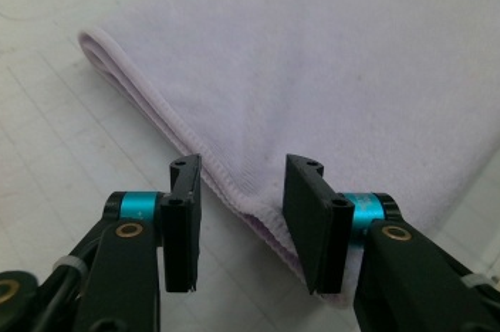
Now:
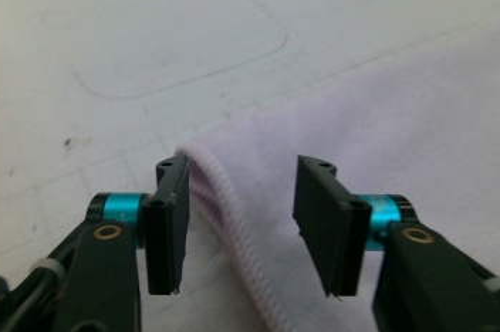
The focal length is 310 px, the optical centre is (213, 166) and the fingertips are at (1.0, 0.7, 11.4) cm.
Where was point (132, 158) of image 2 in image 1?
[50, 54]
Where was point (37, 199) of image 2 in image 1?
out of view
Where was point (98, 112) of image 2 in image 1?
[17, 31]
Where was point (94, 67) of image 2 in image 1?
[9, 1]
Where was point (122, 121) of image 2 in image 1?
[38, 33]
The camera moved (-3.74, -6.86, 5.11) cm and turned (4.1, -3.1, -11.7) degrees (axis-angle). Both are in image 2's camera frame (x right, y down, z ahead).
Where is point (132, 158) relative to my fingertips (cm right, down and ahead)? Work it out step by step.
In image 1: (50, 54)
Lens distortion: small
Without the rotation = (50, 54) rotated by (-4.1, 3.1, 11.7) degrees = (97, 53)
Disparity in y = 53 − 158 = -105 px
Pixels from centre = 53 − 166 = -113 px
Depth = (focal length × move down − pixels from centre × move ahead) / disparity = (310 × (-6.86) − (-113) × 5.11) / (-105) = (-2126.6 − (-577.43)) / (-105) = -1549.17 / (-105) = 14.8 cm
Right of the camera = (x − centre x) × depth / focal length = (132 − 213) × 14.8 / 310 = -3.9 cm
Down from the camera = (y − centre y) × depth / focal length = (158 − 166) × 14.8 / 310 = -0.4 cm
Offset = (right, down, depth) − fingertips = (-3.9, -0.4, 14.8) − (1.0, 0.7, 11.4) = (-4.9, -1.1, 3.4) cm
Between the fingers? no
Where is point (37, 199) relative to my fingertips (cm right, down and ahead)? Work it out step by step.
In image 1: out of view, so can't triangulate
Depth ≈ 13.0 cm
Right of the camera = (x − centre x) × depth / focal length = (37 − 213) × 13.0 / 310 = -7.4 cm
Down from the camera = (y − centre y) × depth / focal length = (199 − 166) × 13.0 / 310 = 1.4 cm
Offset = (right, down, depth) − fingertips = (-7.4, 1.4, 13.0) − (1.0, 0.7, 11.4) = (-8.4, 0.7, 1.6) cm
Between the fingers? no
